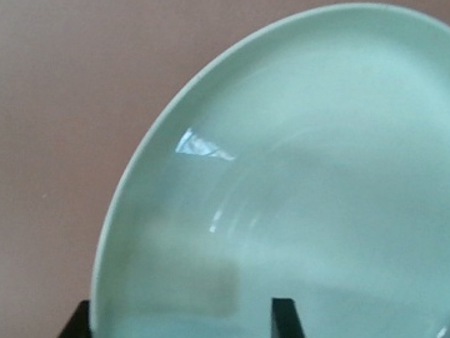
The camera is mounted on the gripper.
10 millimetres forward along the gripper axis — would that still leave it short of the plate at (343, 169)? Yes
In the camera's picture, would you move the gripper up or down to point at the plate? Up
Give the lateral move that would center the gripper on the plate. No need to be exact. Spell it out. Right by fifty-six millimetres
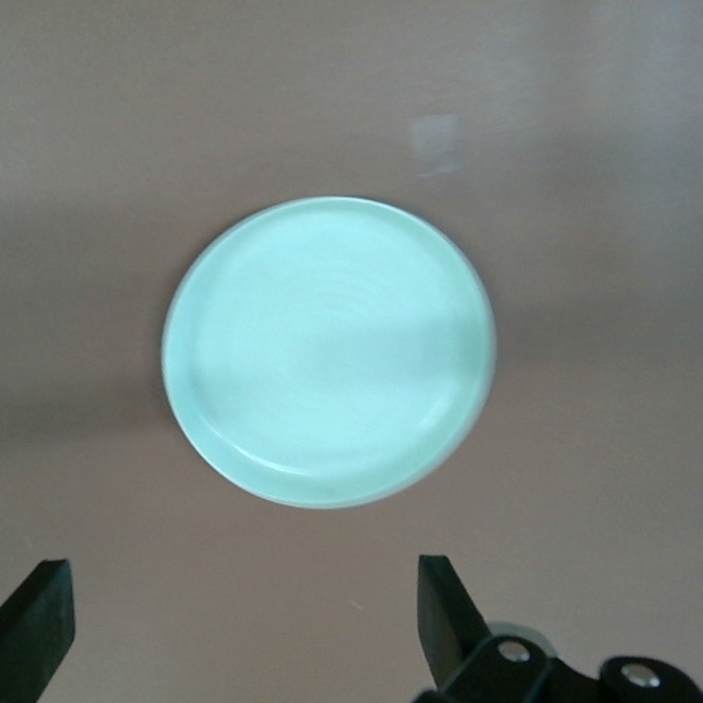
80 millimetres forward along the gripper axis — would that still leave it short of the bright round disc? Yes
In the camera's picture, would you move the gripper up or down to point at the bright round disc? Up
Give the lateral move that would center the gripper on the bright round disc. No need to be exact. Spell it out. Right by thirty-six millimetres
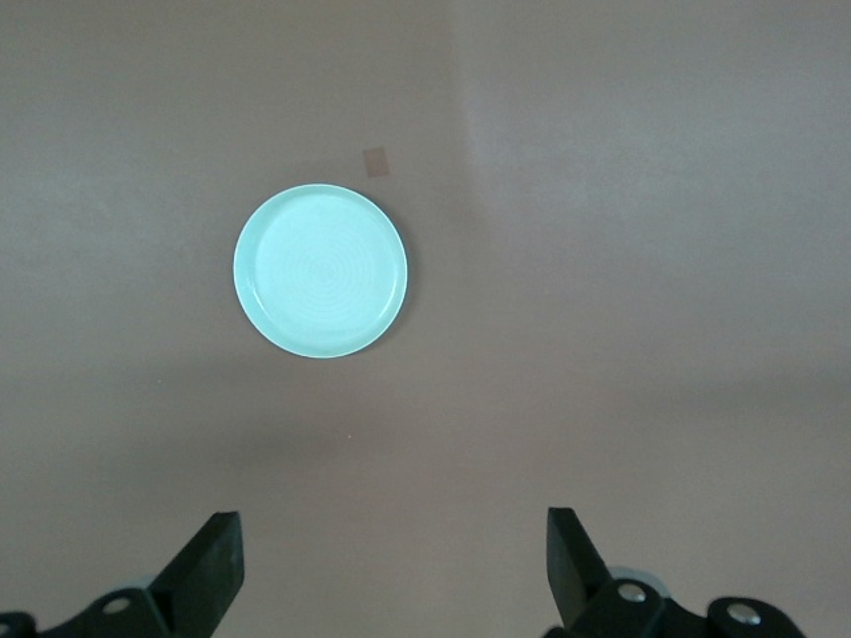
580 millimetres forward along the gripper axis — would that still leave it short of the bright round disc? No
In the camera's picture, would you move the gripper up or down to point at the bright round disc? Up
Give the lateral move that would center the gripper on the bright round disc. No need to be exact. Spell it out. Left by one hundred nine millimetres
